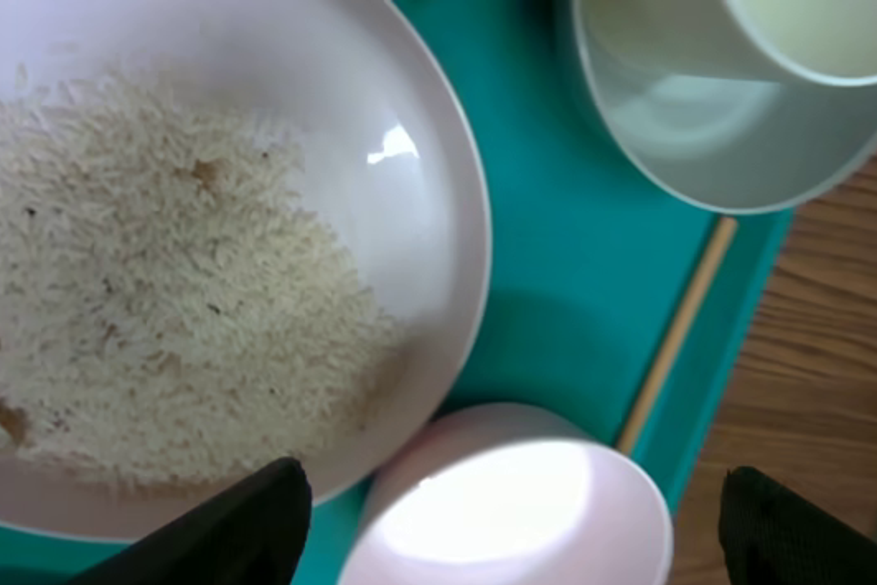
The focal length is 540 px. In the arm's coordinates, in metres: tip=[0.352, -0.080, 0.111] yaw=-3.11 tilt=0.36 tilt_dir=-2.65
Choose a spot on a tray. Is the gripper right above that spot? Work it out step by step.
Tray: at (599, 239)
Spot straight below the gripper: (425, 320)
Offset right in the image ≈ 0.069 m
Offset up in the image ≈ 0.023 m
Image right, in the arm's axes = (cos(yaw), sin(yaw)) = (cos(-3.11), sin(-3.11)) = (-1.000, -0.032)
Image up, in the arm's axes = (-sin(yaw), cos(yaw)) = (0.032, -1.000)
Move = offset right × image right + offset up × image up = 0.069 × (-1.000, -0.032) + 0.023 × (0.032, -1.000) = (-0.068, -0.025) m
Target = tip + move = (0.352, -0.080) + (-0.068, -0.025) = (0.284, -0.105) m
Distance to move = √((-0.068)² + (-0.025)²) = 0.072 m
Lined up (within 0.02 m)? 0.072 ≥ 0.02, so no
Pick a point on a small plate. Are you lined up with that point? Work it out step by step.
Small plate: at (744, 145)
Spot straight below the gripper: (425, 320)
Offset right in the image ≈ 0.112 m
Offset up in the image ≈ 0.057 m
Image right, in the arm's axes = (cos(yaw), sin(yaw)) = (cos(-3.11), sin(-3.11)) = (-1.000, -0.032)
Image up, in the arm's axes = (-sin(yaw), cos(yaw)) = (0.032, -1.000)
Move = offset right × image right + offset up × image up = 0.112 × (-1.000, -0.032) + 0.057 × (0.032, -1.000) = (-0.110, -0.061) m
Target = tip + move = (0.352, -0.080) + (-0.110, -0.061) = (0.242, -0.141) m
Distance to move = √((-0.110)² + (-0.061)²) = 0.126 m
Lined up (within 0.02 m)? 0.126 ≥ 0.02, so no
